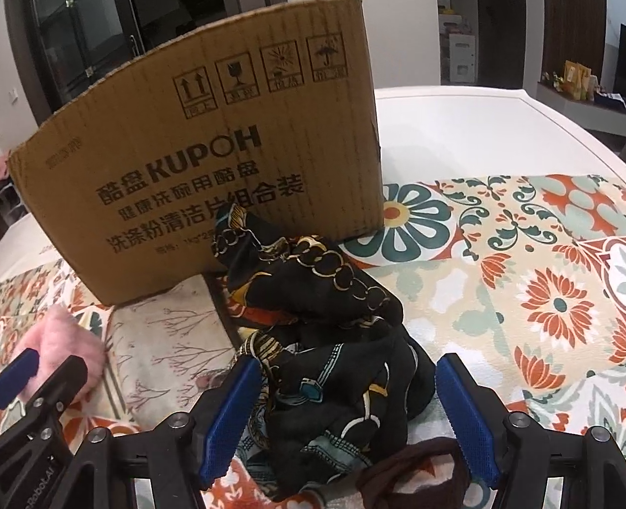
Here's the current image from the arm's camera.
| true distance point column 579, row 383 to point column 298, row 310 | 14.9 centimeters |
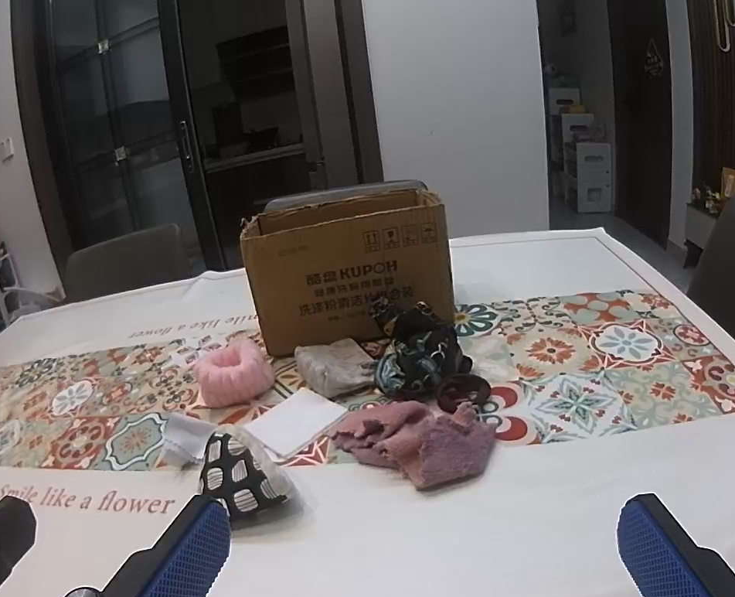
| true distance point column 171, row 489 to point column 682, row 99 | 300.6 centimeters |
